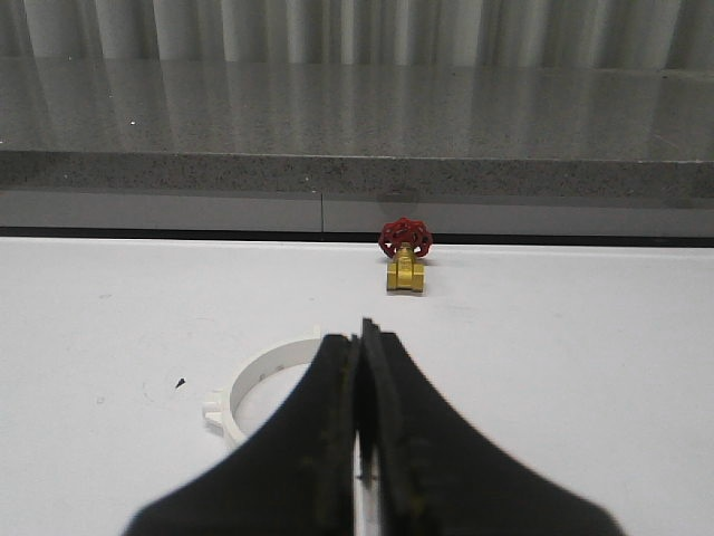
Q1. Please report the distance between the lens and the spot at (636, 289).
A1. approximately 50.2 centimetres

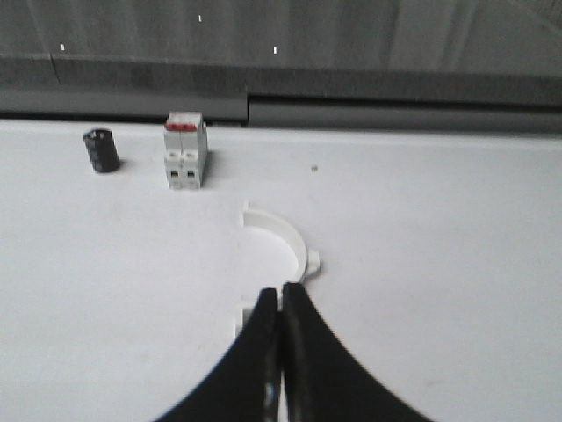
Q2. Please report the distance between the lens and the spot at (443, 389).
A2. approximately 32.1 centimetres

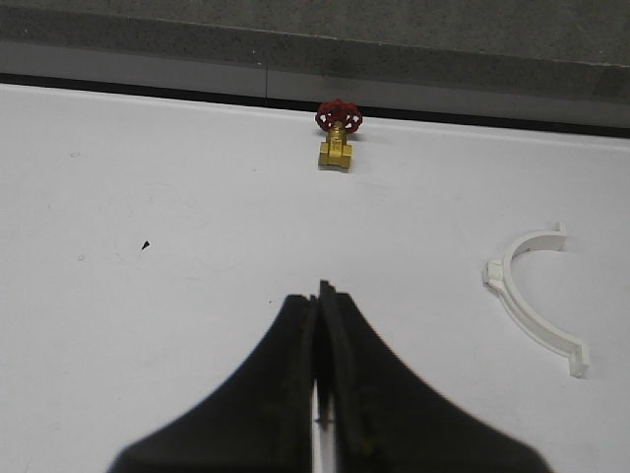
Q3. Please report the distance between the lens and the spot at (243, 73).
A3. approximately 55.6 centimetres

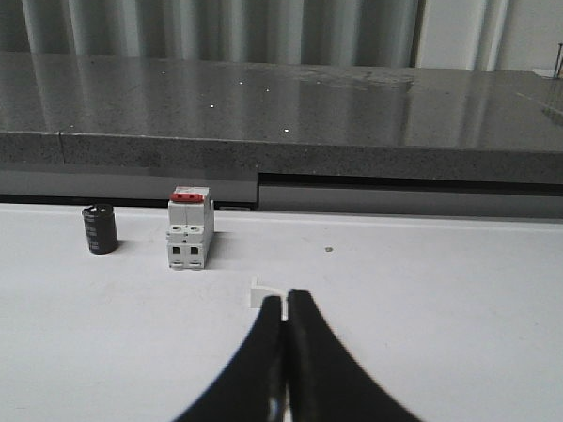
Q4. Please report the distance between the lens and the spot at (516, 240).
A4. approximately 54.7 centimetres

